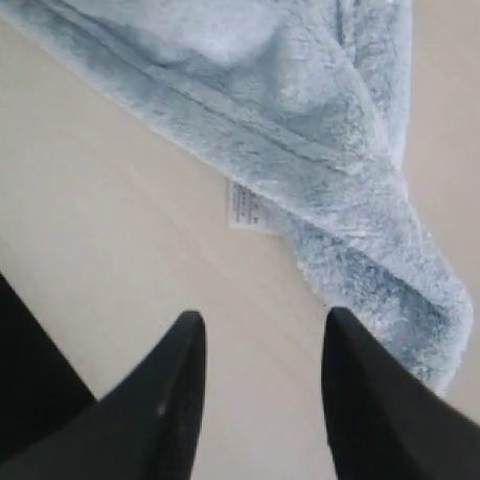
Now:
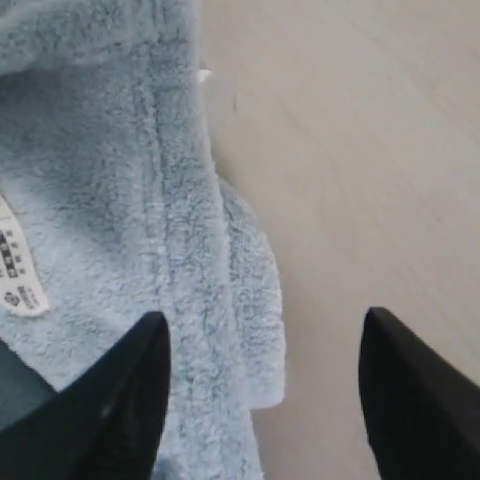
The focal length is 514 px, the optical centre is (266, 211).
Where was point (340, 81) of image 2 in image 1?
out of view
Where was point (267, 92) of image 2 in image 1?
out of view
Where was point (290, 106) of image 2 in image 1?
out of view
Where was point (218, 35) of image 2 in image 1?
out of view
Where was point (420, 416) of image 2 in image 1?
on the gripper
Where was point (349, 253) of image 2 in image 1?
out of view
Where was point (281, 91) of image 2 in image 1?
out of view
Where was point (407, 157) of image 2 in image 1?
out of view
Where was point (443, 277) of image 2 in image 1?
out of view
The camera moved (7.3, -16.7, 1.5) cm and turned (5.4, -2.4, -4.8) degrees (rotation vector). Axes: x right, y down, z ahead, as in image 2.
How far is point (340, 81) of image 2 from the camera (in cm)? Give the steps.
In image 1: out of view, so can't triangulate
Depth by eye ≈ 18.3 cm
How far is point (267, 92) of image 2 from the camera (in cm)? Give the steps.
In image 1: out of view, so can't triangulate
Depth by eye ≈ 19.2 cm
